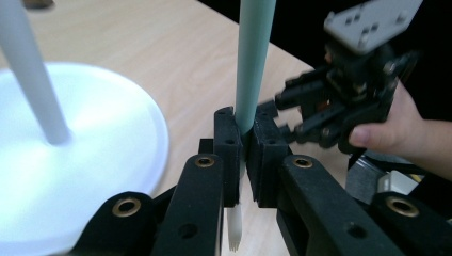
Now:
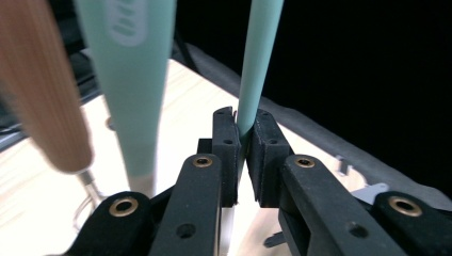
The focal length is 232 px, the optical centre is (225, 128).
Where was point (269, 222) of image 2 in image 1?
hidden
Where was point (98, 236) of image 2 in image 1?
on the gripper
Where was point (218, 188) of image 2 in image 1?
on the gripper
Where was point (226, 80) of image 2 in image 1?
hidden
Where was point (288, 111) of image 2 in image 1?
hidden
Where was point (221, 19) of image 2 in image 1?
out of view
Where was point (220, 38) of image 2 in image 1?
out of view
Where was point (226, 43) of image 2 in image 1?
out of view
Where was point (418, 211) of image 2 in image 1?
on the gripper
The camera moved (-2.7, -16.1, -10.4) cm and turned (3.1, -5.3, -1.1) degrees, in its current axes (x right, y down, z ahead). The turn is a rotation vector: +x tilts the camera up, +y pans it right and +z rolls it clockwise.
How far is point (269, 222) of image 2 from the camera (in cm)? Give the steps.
In image 1: hidden, so can't triangulate
Depth: about 42.2 cm
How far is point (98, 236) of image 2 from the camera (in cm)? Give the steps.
In image 1: it moves with the camera, so can't triangulate
Depth: about 5.1 cm
